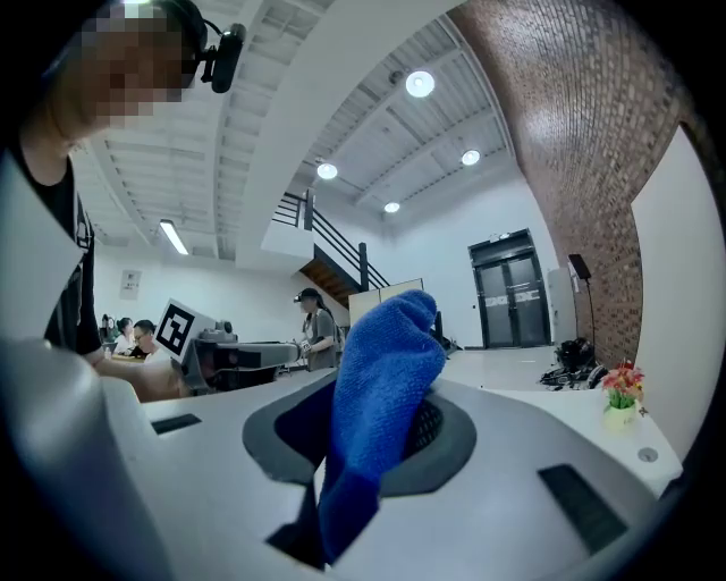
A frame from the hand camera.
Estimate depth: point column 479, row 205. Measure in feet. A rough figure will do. Looks like 15 ft.
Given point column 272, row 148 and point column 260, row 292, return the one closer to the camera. The closer one is point column 272, row 148.
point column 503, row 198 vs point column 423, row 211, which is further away The farther one is point column 423, row 211.
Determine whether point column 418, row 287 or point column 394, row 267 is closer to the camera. Point column 418, row 287, I think.
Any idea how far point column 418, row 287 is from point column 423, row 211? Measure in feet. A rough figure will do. Around 16 ft.
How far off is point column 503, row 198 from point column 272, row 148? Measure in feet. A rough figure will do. Around 20 ft.
